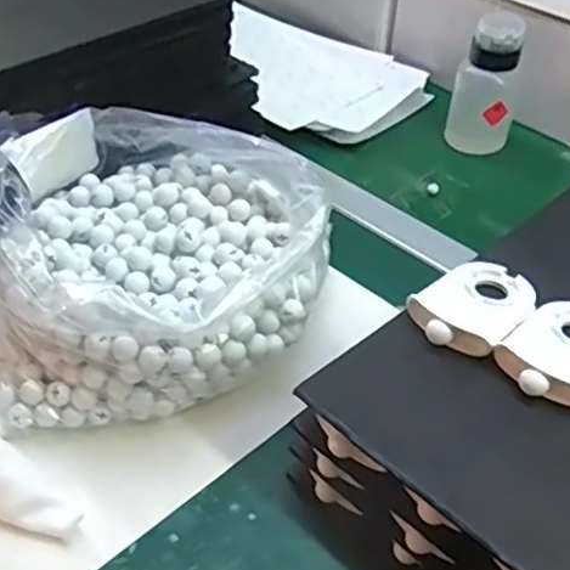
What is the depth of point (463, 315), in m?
0.442
